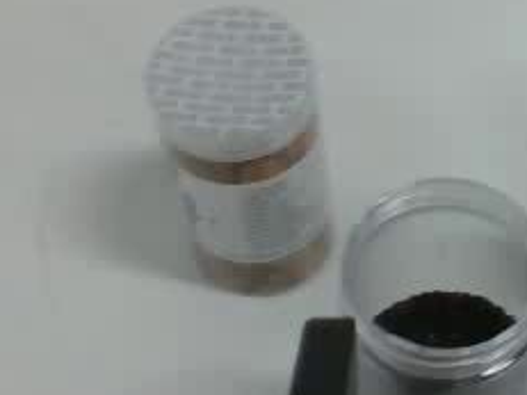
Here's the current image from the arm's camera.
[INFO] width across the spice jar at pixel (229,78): 5.7 centimetres
